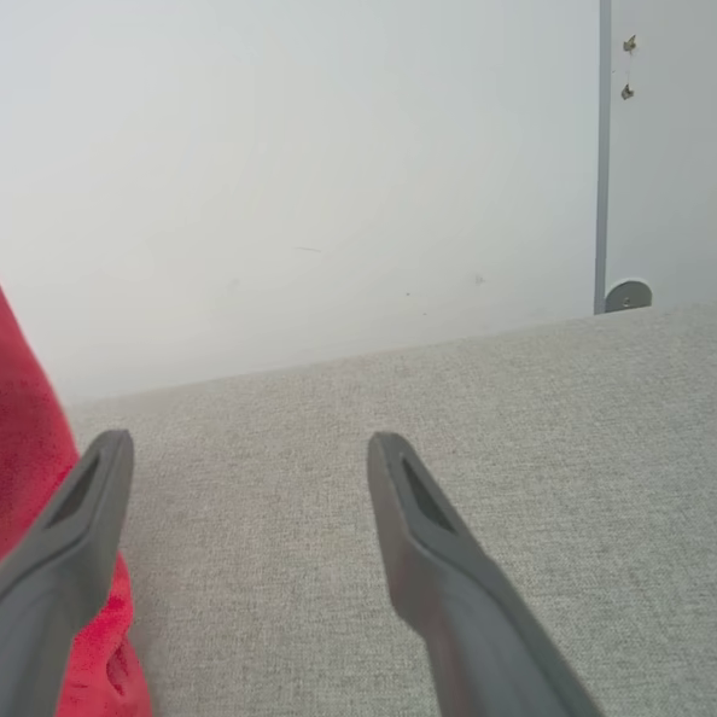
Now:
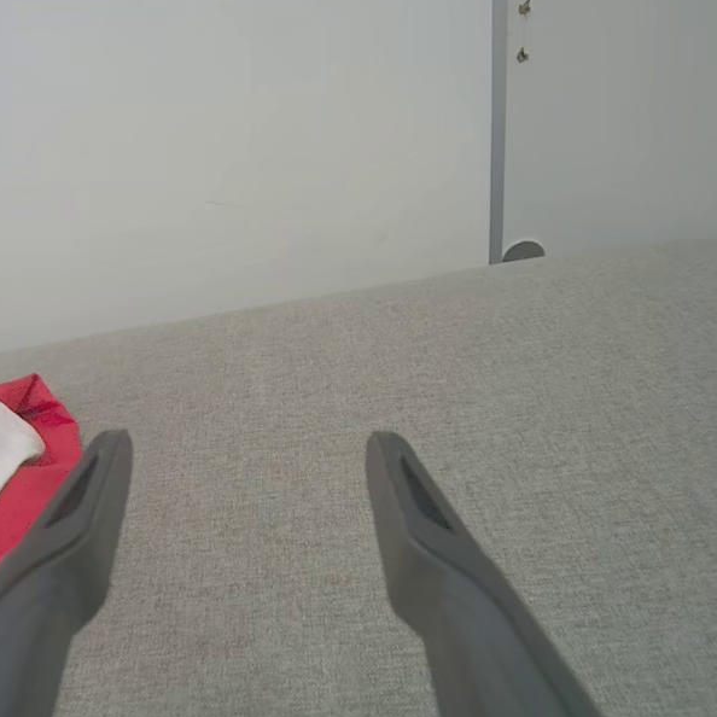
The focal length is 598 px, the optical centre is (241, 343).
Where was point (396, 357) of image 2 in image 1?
[525, 419]
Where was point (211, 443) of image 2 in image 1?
[335, 510]
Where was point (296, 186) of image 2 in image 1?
[389, 231]
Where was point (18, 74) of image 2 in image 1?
[118, 129]
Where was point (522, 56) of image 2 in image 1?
[626, 93]
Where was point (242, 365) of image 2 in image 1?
[355, 423]
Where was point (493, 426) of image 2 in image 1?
[648, 501]
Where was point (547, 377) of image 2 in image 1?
[701, 445]
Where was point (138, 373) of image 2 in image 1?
[246, 429]
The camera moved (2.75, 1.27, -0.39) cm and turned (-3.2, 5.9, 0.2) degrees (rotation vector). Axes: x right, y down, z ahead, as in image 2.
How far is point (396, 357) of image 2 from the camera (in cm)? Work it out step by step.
Same point in image 1: (525, 419)
Lens distortion: small
With the camera's turn undone = (525, 419) rotated by (3.2, -5.9, -0.2) degrees = (452, 382)
Parallax in x = 452 − 396 = 56 px
Pixels from centre = 452 − 241 = 211 px
Depth = (focal length × move right − pixels from centre × move ahead) / parallax = (598 × 2.75 − 211 × (-0.39)) / 56 = (1644.5 − (-82.29)) / 56 = 1726.79 / 56 = 30.8 cm
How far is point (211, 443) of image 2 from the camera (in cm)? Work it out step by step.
Same point in image 1: (335, 510)
Lens distortion: small
With the camera's turn undone = (335, 510) rotated by (3.2, -5.9, -0.2) degrees = (272, 473)
Parallax in x = 272 − 211 = 61 px
Pixels from centre = 272 − 241 = 31 px
Depth = (focal length × move right − pixels from centre × move ahead) / parallax = (598 × 2.75 − 31 × (-0.39)) / 61 = (1644.5 − (-12.09)) / 61 = 1656.59 / 61 = 27.2 cm
